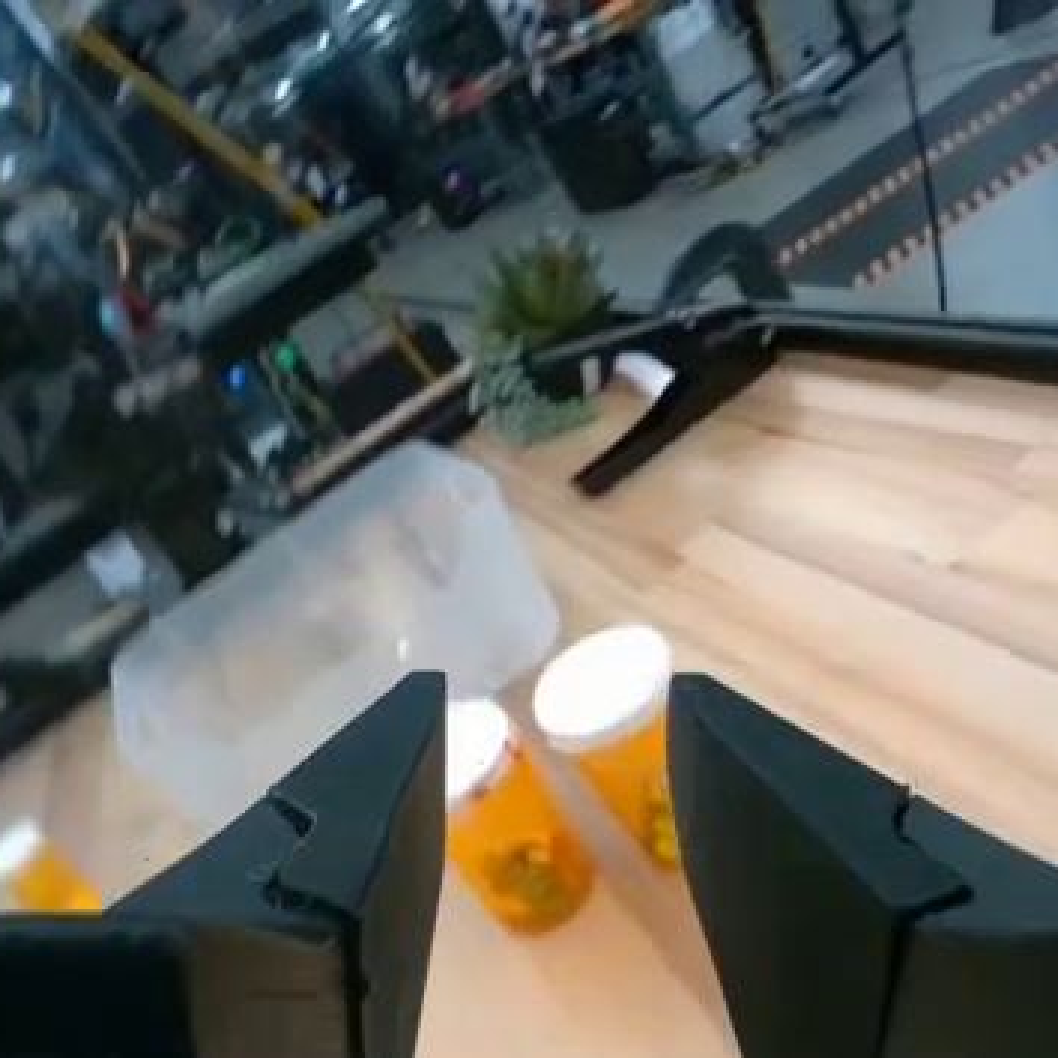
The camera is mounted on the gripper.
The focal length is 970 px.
What does the white cap @ (608, 676) measure across in cm? Format: JSON Answer: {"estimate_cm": 4.4}
